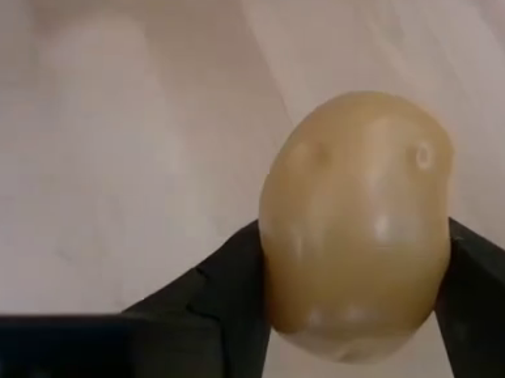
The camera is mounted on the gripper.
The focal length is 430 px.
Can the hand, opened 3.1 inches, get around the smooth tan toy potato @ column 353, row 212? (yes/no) yes
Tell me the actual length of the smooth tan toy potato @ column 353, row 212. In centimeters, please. 5.4 centimeters
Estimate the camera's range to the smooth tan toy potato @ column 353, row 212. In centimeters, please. 7.3 centimeters
